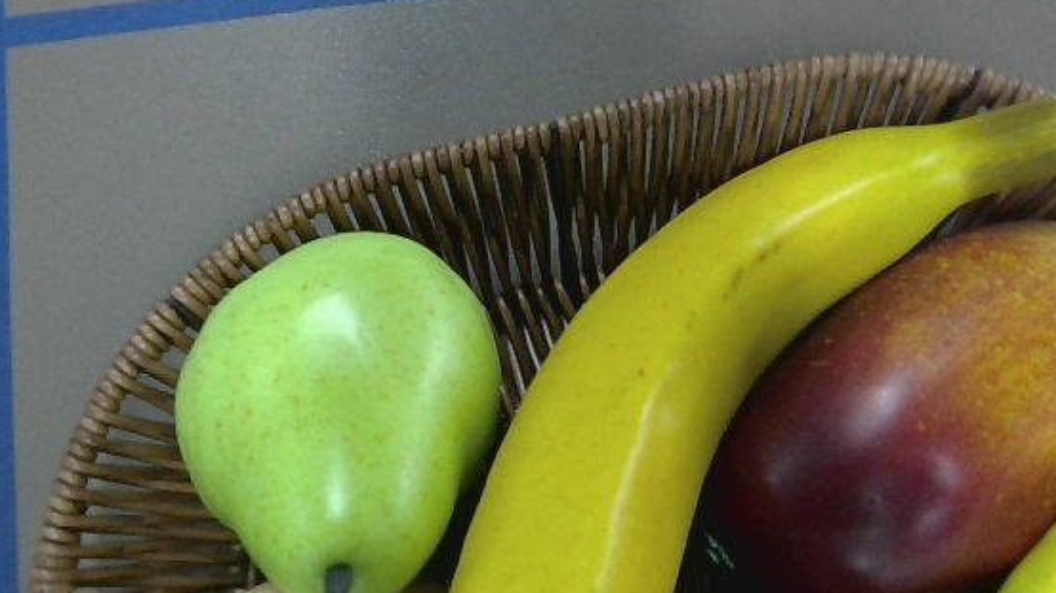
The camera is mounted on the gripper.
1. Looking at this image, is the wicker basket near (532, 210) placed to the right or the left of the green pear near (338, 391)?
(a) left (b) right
b
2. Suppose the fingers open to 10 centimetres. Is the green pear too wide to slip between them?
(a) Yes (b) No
b
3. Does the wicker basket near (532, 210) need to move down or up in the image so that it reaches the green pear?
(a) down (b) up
a
